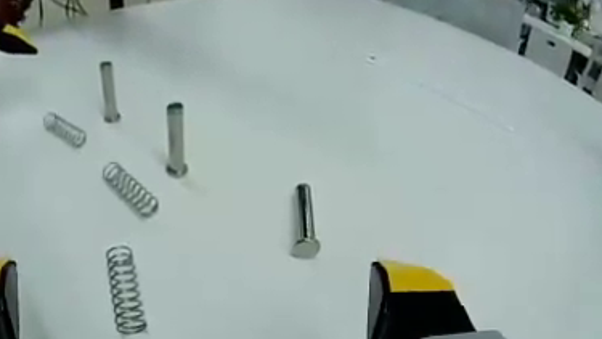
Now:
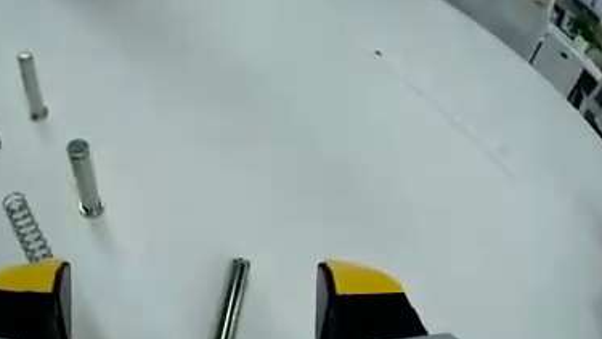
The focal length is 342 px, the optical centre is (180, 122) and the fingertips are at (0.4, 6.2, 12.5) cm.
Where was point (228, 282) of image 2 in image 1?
[298, 199]
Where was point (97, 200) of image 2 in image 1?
[183, 162]
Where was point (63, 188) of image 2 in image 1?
[149, 161]
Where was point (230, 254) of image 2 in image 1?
[294, 185]
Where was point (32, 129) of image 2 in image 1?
[109, 129]
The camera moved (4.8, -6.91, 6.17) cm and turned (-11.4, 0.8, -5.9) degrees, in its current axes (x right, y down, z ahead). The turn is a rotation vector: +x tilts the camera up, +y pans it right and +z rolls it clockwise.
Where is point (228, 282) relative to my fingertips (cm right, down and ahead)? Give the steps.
Same point in image 1: (298, 199)
Lens distortion: large, but it has little effect on this depth
With the camera's turn undone = (298, 199) rotated by (11.4, -0.8, 5.9) degrees = (285, 141)
Parallax in y = 141 - 282 = -141 px
Pixels from centre = 141 - 122 = 19 px
Depth = (focal length * move down - pixels from centre * move ahead) / parallax = (342 * (-6.91) - 19 * 6.17) / (-141) = (-2363.22 - 117.23) / (-141) = -2480.45 / (-141) = 17.6 cm
Right of the camera ≈ 2.7 cm
Down from the camera ≈ 9.1 cm
Offset = (right, down, depth) - fingertips = (2.7, 9.1, 17.6) - (0.4, 6.2, 12.5) = (2.3, 2.9, 5.1) cm
Between the fingers? no
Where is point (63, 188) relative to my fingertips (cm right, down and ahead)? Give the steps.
Same point in image 1: (149, 161)
Lens distortion: small
With the camera's turn undone = (149, 161) rotated by (11.4, -0.8, 5.9) degrees = (144, 89)
Parallax in y = 89 - 188 = -99 px
Pixels from centre = 89 - 122 = -33 px
Depth = (focal length * move down - pixels from centre * move ahead) / parallax = (342 * (-6.91) - (-33) * 6.17) / (-99) = (-2363.22 - (-203.61)) / (-99) = -2159.61 / (-99) = 21.8 cm
Right of the camera ≈ -7.9 cm
Down from the camera ≈ 4.5 cm
Offset = (right, down, depth) - fingertips = (-7.9, 4.5, 21.8) - (0.4, 6.2, 12.5) = (-8.3, -1.7, 9.3) cm
Between the fingers? no
